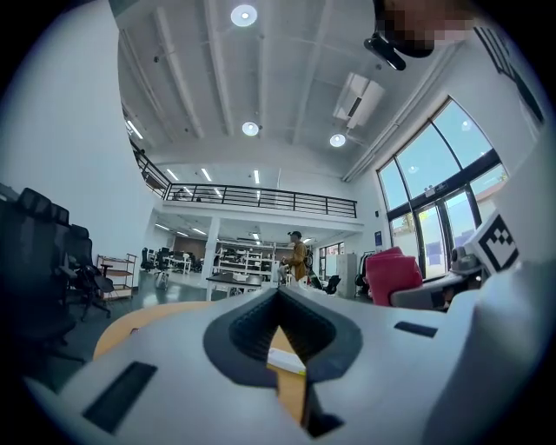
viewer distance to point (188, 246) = 17.1 feet
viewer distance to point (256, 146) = 14.9 feet
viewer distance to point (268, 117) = 12.3 feet
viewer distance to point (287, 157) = 15.3 feet
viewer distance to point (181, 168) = 14.5 feet
